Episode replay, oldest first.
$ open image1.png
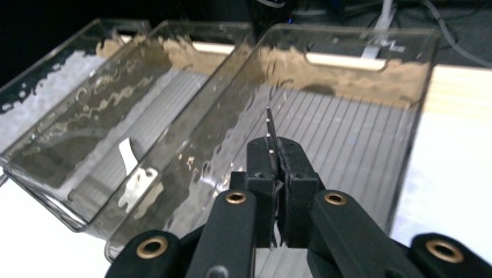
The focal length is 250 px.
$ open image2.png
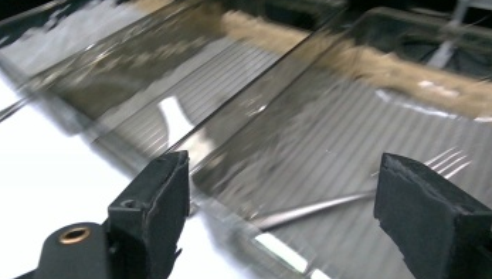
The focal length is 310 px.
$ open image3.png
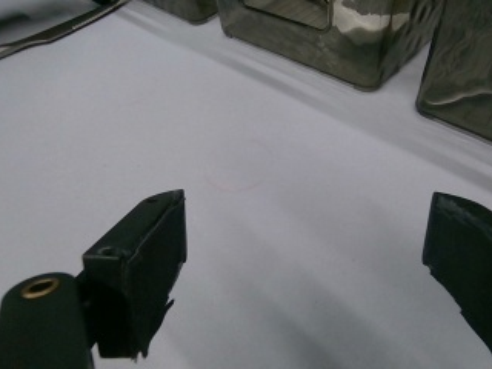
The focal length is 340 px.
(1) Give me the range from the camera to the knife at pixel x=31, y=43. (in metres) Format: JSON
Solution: {"answer_m": 0.326}
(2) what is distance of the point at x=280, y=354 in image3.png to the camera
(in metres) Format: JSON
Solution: {"answer_m": 0.126}
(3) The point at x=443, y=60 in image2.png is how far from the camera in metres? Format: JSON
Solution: {"answer_m": 0.290}
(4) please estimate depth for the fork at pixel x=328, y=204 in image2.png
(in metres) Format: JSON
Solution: {"answer_m": 0.241}
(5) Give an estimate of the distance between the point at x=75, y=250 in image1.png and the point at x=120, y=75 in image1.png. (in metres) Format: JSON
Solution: {"answer_m": 0.223}
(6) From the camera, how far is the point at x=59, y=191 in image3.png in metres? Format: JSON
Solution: {"answer_m": 0.203}
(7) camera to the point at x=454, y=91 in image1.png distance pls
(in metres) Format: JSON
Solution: {"answer_m": 0.246}
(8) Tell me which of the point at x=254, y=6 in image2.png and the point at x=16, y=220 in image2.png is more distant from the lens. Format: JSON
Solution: {"answer": "point at x=254, y=6 in image2.png"}
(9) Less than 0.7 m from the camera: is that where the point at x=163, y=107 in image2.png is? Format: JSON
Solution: {"answer": true}
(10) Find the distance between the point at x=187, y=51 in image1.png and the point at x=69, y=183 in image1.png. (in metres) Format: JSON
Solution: {"answer_m": 0.241}
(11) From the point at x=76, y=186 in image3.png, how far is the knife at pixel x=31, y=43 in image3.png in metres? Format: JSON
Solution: {"answer_m": 0.207}
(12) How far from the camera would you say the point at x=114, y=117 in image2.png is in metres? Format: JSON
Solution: {"answer_m": 0.348}
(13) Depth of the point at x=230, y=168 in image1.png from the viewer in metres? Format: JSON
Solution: {"answer_m": 0.267}
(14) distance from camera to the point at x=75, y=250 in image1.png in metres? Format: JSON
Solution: {"answer_m": 0.260}
